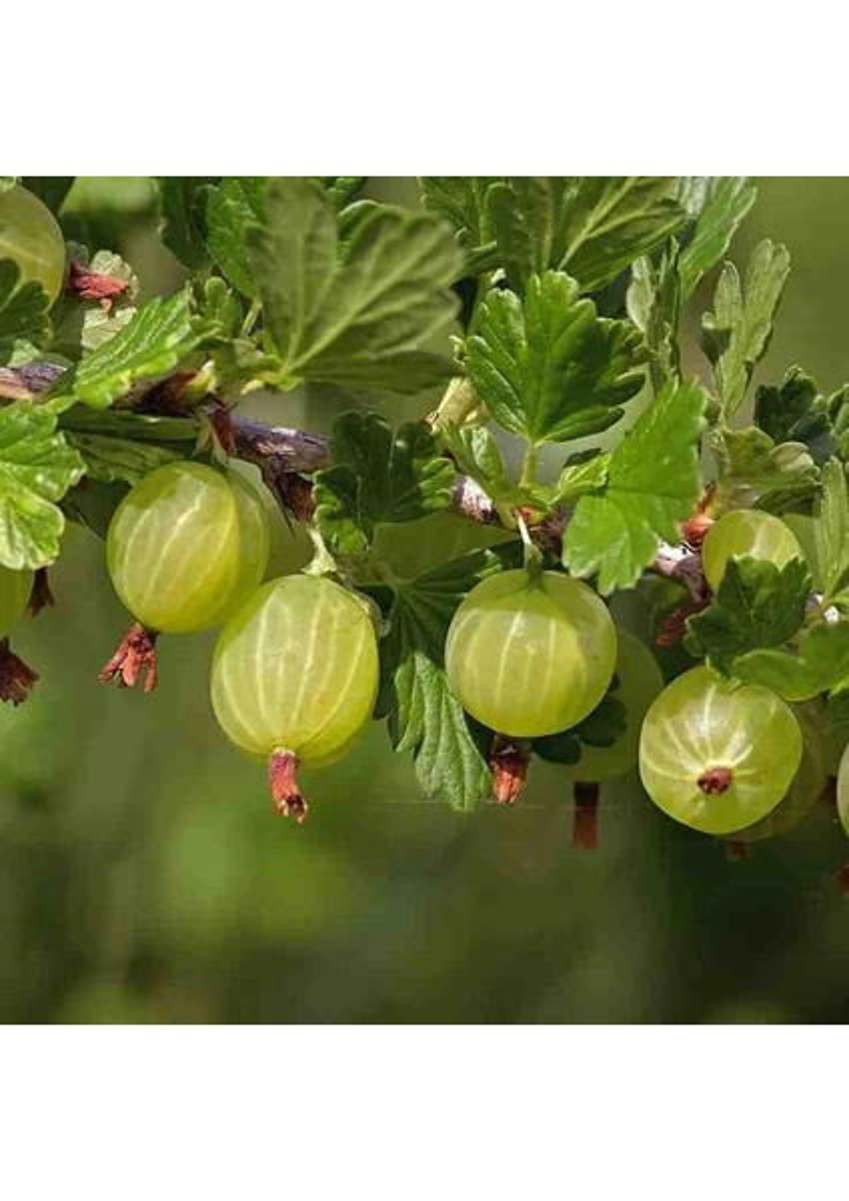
Operator: Now find how far the ripe gooseberry near [295, 677] is from the green leaf near [431, 687]. In millimeters, please.
Robot: ~21 millimetres.
Operator: How far does the ripe gooseberry near [295, 677] lie from the point of view of this shot, in millimeters?
Robot: ~251 millimetres.
Operator: i need the depth for the dried flower remnant on fruit near [287, 785]
In millimeters, please.
Robot: ~254 millimetres.
Operator: quick q: the green leaf near [431, 687] under 500 millimetres from the cam? (yes/no)
Robot: Yes.
Operator: How much distance separates the camera from pixel [325, 723], in millimeters?
Robot: ~254 millimetres.
Operator: Pixel [295, 663] — depth, in millimeters?
Robot: ~251 millimetres.
